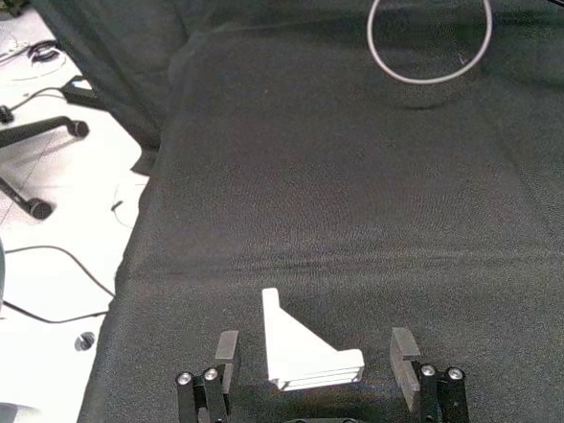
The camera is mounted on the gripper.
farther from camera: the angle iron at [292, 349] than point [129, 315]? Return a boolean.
false
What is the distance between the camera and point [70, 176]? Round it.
132 centimeters
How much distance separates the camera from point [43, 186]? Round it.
131 centimeters
